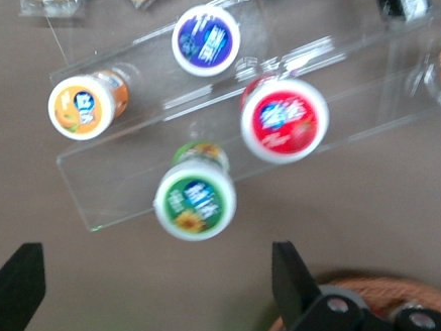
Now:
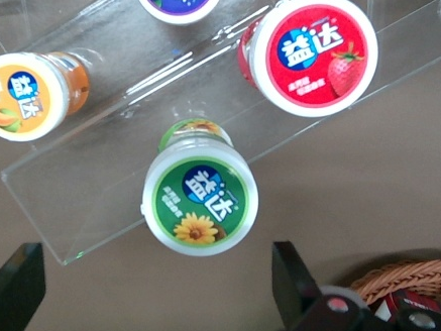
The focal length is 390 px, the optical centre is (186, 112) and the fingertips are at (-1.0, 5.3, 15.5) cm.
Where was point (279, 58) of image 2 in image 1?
[259, 120]
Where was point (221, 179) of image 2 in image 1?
[212, 190]
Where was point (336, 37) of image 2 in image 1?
[298, 113]
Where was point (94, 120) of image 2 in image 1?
[129, 130]
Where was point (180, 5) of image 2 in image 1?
[203, 63]
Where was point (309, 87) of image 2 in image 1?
[276, 142]
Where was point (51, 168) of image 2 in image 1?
[93, 158]
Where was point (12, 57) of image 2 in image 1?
[79, 79]
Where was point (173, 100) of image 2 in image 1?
[190, 123]
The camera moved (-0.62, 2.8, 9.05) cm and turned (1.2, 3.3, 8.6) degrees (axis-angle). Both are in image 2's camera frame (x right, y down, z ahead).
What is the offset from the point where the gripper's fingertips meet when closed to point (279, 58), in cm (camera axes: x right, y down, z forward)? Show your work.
In image 1: (259, 120)
Lens distortion: small
With the camera's turn undone = (259, 120) rotated by (-1.2, -3.3, -8.6) degrees = (237, 119)
Shift in y = 119 - 58 = 61 px
Pixels from centre = 119 - 112 = 7 px
Depth = (focal length · move down - pixels from centre · move ahead) / shift = (390 · 2.8 - 7 · 9.05) / 61 = (1092 - 63.35) / 61 = 1028.65 / 61 = 16.9 cm
Right of the camera = (x - centre x) · depth / focal length = (279 - 186) · 16.9 / 390 = 4.0 cm
Down from the camera = (y - centre y) · depth / focal length = (58 - 112) · 16.9 / 390 = -2.3 cm
Offset = (right, down, depth) - fingertips = (4.0, -2.3, 16.9) - (-1.0, 5.3, 15.5) = (5.0, -7.6, 1.4) cm
Between the fingers? no
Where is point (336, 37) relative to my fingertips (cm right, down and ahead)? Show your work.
In image 1: (298, 113)
Lens distortion: small
With the camera's turn undone = (298, 113) rotated by (-1.2, -3.3, -8.6) degrees = (274, 106)
Shift in y = 106 - 37 = 69 px
Pixels from centre = 106 - 112 = -6 px
Depth = (focal length · move down - pixels from centre · move ahead) / shift = (390 · 2.8 - (-6) · 9.05) / 69 = (1092 - (-54.3)) / 69 = 1146.3 / 69 = 16.6 cm
Right of the camera = (x - centre x) · depth / focal length = (336 - 186) · 16.6 / 390 = 6.4 cm
Down from the camera = (y - centre y) · depth / focal length = (37 - 112) · 16.6 / 390 = -3.2 cm
Offset = (right, down, depth) - fingertips = (6.4, -3.2, 16.6) - (-1.0, 5.3, 15.5) = (7.4, -8.5, 1.1) cm
Between the fingers? no
